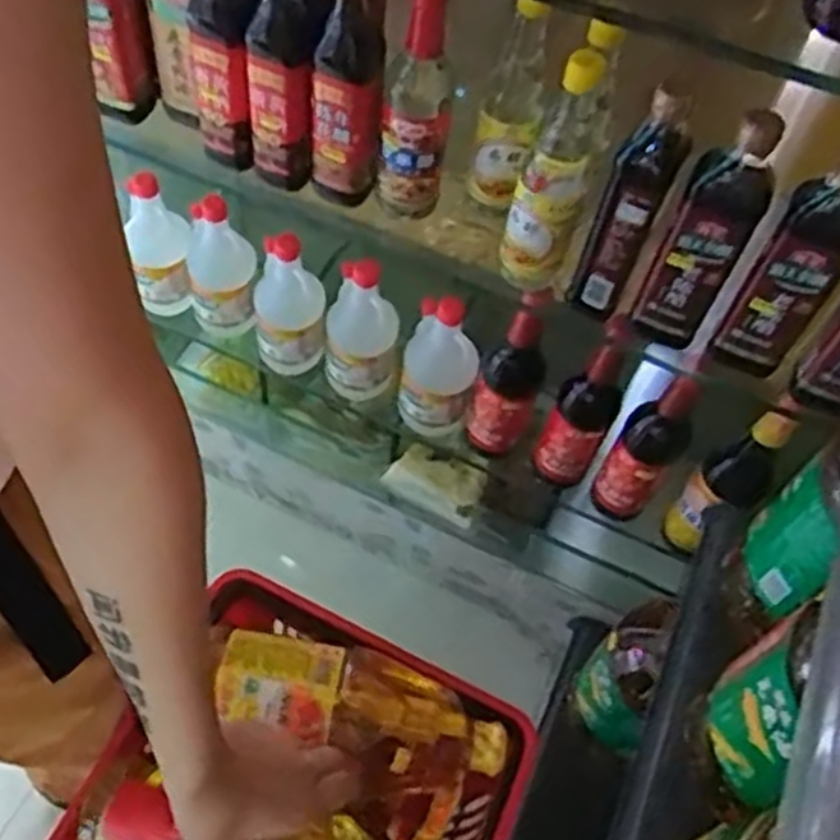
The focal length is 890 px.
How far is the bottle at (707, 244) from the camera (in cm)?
76.4
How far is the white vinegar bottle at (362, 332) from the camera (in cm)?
111.8
